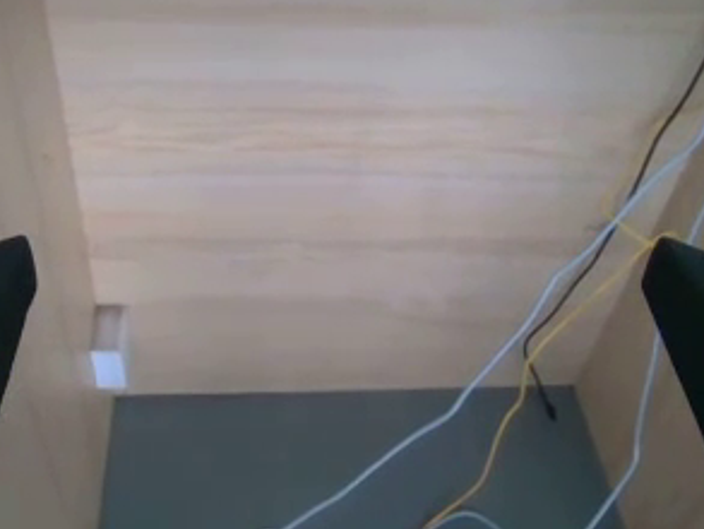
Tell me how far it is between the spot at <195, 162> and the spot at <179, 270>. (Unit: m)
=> 0.172 metres
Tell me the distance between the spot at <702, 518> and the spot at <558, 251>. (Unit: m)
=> 0.366 metres
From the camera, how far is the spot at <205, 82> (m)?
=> 0.857 metres
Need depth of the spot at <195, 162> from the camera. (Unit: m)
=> 0.922 metres
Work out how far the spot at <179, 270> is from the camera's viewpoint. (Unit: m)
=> 1.034 metres
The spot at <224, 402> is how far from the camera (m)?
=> 1.213 metres
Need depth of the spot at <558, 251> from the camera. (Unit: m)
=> 1.116 metres
